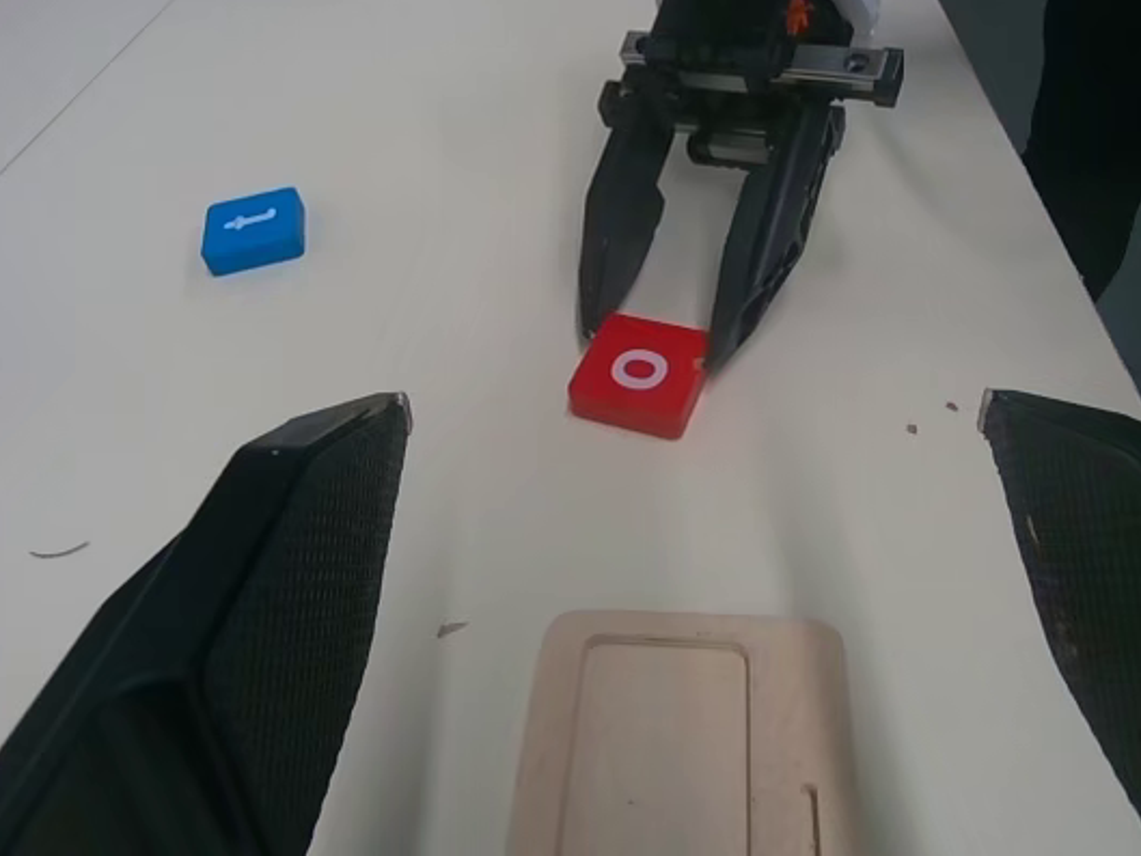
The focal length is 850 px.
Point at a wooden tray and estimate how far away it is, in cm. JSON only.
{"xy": [686, 736], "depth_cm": 17.4}
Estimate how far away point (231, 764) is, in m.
0.061
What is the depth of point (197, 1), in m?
0.517
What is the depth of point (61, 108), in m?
0.421
